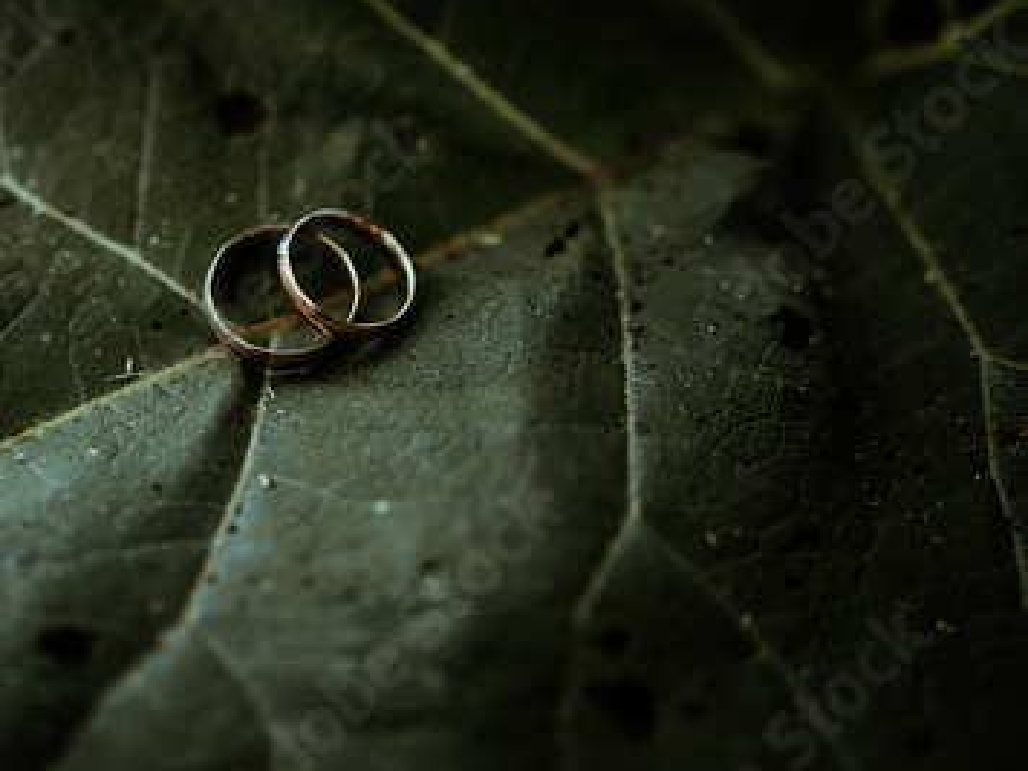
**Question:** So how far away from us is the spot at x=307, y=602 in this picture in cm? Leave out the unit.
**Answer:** 18.3

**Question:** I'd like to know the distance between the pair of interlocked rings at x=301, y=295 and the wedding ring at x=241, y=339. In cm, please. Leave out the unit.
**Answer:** 1.0

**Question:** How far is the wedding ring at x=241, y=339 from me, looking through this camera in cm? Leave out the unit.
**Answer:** 20.5

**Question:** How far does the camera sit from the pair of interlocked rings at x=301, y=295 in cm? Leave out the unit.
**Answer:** 20.5

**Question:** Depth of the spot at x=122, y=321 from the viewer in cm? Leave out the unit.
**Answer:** 20.8

